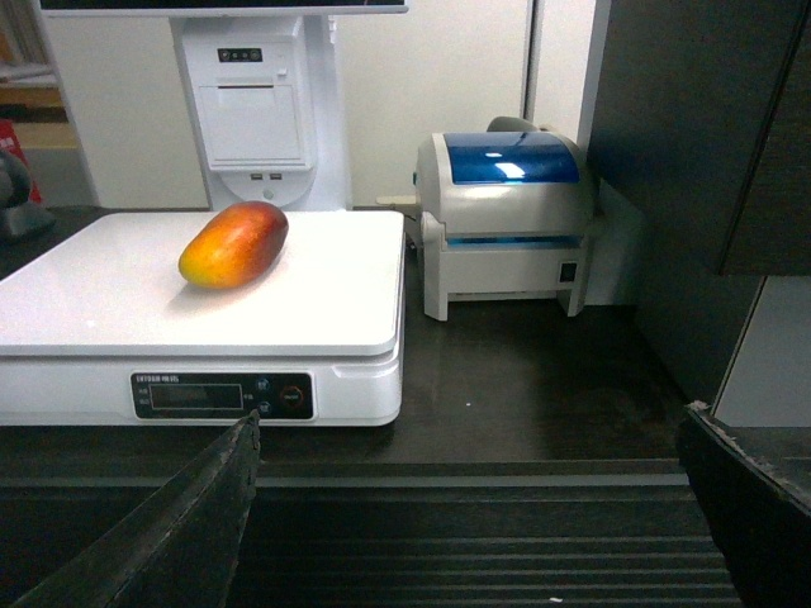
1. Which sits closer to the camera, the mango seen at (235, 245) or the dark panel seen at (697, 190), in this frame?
The dark panel is closer.
